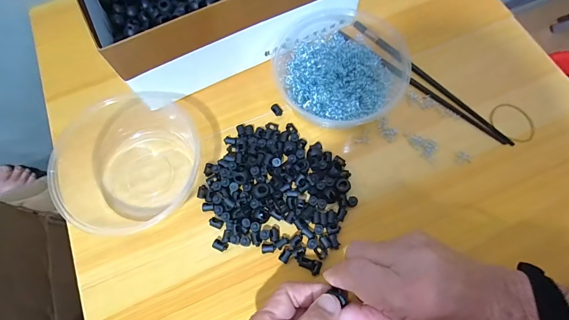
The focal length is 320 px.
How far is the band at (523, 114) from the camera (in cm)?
36.6
